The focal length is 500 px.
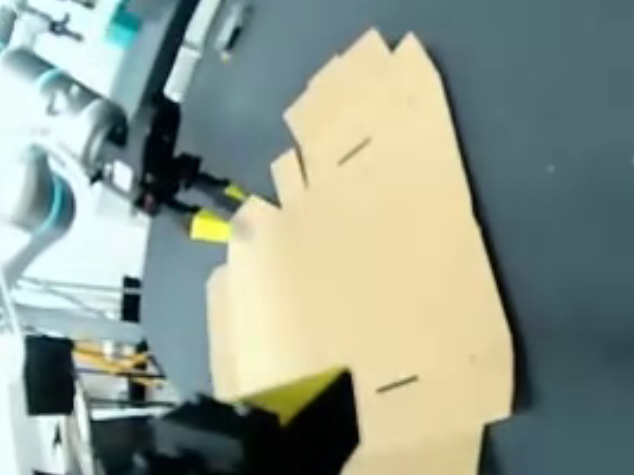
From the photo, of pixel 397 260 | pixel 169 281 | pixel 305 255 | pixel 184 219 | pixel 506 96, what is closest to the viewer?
pixel 506 96

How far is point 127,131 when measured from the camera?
0.537m

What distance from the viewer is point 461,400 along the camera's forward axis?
286 millimetres

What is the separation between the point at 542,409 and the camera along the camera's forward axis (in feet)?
0.791

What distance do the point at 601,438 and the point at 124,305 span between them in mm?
2149

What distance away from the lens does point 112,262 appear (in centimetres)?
312.0

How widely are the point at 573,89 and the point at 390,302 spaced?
19.2cm

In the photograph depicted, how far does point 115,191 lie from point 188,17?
1076 millimetres

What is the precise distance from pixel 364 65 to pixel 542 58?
7.56 inches

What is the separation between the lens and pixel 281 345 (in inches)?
18.43

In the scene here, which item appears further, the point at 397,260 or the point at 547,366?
the point at 397,260

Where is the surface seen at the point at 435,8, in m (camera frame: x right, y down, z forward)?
(0.089, -0.190, 0.374)

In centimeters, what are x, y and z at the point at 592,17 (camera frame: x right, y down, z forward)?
(16.1, -13.7, 24.9)

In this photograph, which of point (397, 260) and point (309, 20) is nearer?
point (397, 260)

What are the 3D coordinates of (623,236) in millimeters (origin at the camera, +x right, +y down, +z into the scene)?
(153, 2, 217)

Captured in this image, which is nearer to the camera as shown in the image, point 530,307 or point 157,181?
point 530,307

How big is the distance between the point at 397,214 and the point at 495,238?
3.51 inches

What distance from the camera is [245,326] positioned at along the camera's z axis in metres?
0.533

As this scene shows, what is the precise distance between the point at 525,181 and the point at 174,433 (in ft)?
0.836

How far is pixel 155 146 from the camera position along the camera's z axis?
521 millimetres

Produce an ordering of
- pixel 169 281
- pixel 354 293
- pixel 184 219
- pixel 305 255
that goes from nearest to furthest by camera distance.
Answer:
pixel 354 293 < pixel 305 255 < pixel 184 219 < pixel 169 281

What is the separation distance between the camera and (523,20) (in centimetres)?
29.5

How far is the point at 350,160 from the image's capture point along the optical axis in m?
0.422
